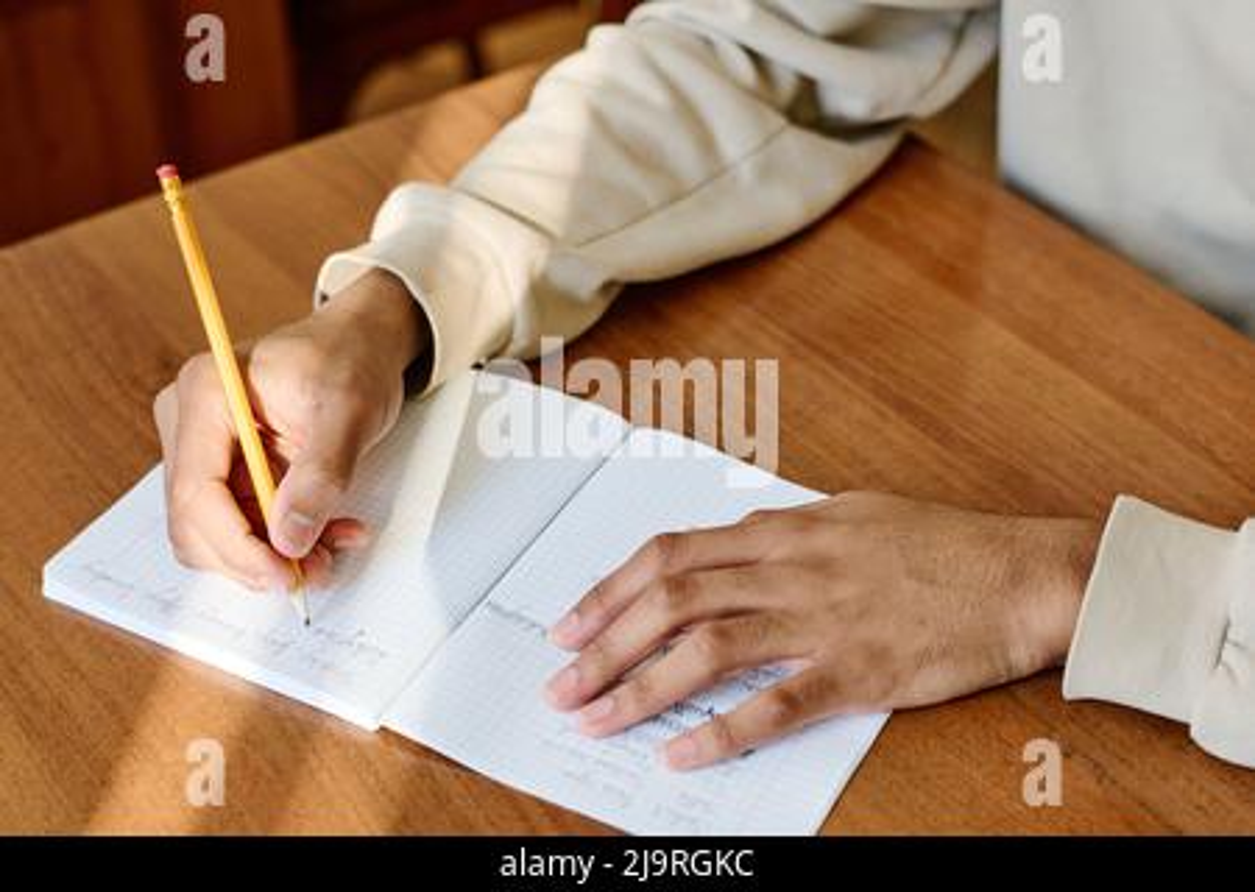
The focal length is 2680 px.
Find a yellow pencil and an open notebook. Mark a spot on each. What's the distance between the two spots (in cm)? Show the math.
Yellow pencil: at (224, 360), depth ≈ 98.4 cm
Open notebook: at (481, 609), depth ≈ 97.7 cm
Offset in the image plane ≈ 13.1 cm
Depth offset = 98.4 − 97.7 = 0.7 cm
Straight-line distance = √(offset in the image plane² + depth offset²) = √(13.1² + 0.7²) = 13.1 cm
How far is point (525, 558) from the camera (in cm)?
99.8
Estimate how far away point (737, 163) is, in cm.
116.4
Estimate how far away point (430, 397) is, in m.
1.075
